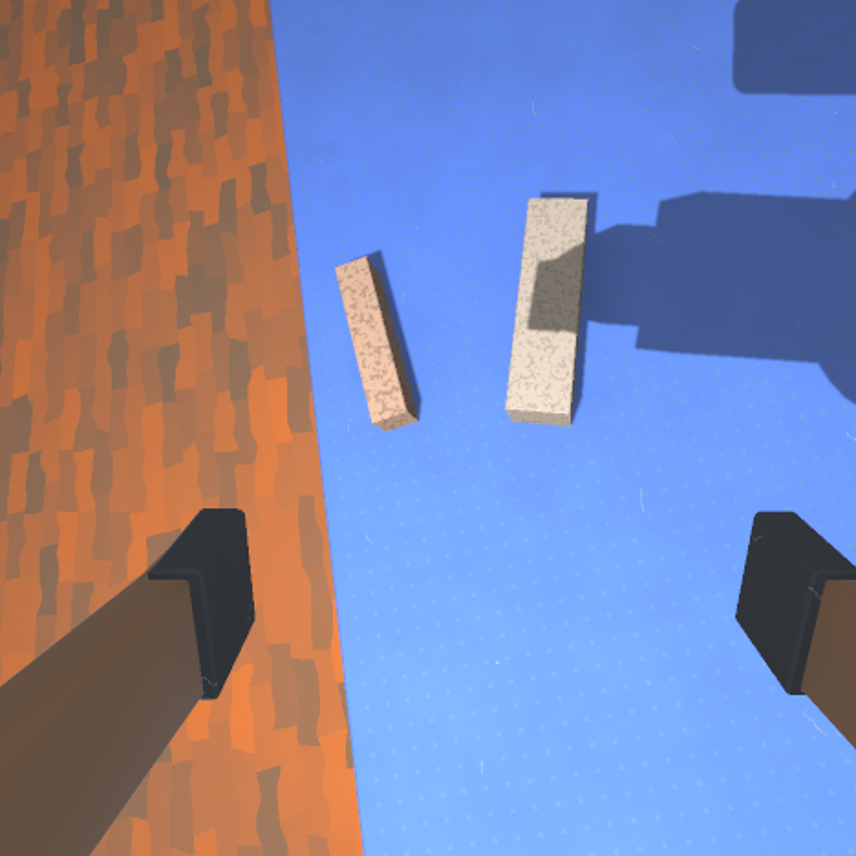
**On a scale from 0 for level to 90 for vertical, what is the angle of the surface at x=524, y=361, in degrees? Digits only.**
0

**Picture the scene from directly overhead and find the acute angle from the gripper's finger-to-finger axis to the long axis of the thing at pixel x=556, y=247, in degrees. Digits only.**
83

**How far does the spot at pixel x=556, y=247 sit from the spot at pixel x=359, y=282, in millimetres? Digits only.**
137

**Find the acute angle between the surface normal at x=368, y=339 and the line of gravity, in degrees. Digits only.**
0

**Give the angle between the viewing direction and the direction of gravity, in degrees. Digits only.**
19

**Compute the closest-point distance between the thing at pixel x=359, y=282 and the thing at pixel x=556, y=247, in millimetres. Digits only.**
64

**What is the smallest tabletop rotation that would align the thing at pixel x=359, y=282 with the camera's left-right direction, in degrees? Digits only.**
75

